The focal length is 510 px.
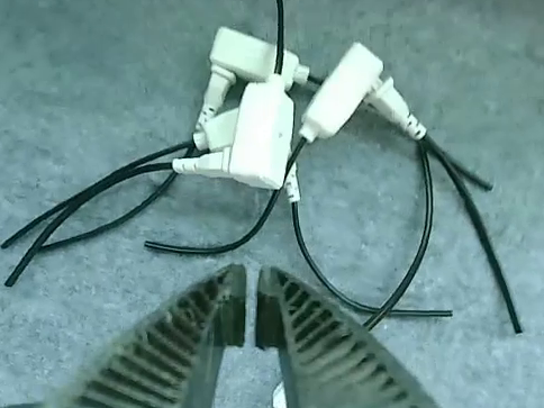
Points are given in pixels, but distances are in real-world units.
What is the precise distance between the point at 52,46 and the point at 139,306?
166 millimetres

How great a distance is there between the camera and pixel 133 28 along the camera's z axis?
311 millimetres

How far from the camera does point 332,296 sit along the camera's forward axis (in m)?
0.294

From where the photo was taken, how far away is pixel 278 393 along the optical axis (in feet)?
0.938

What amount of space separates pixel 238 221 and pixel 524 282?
169 mm

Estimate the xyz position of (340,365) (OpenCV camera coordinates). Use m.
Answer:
(0.013, 0.030, 0.095)

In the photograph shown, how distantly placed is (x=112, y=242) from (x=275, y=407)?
13.2 centimetres

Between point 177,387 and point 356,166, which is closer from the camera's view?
point 177,387

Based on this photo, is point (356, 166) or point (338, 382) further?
point (356, 166)

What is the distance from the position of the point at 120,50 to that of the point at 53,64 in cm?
4.2

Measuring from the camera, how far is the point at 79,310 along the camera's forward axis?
298mm

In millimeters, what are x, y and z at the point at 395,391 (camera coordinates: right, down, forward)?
(21, 32, 89)

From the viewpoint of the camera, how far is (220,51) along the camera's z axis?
0.920ft

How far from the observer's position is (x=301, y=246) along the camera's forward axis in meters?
0.291

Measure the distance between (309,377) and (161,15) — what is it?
10.80 inches

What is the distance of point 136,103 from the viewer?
0.307m

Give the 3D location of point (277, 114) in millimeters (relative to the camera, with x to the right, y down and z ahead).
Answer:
(3, -46, 257)

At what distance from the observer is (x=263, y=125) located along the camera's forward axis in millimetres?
255

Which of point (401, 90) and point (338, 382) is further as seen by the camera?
point (401, 90)

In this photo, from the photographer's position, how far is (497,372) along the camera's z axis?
11.32 inches

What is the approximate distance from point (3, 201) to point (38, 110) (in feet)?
0.190
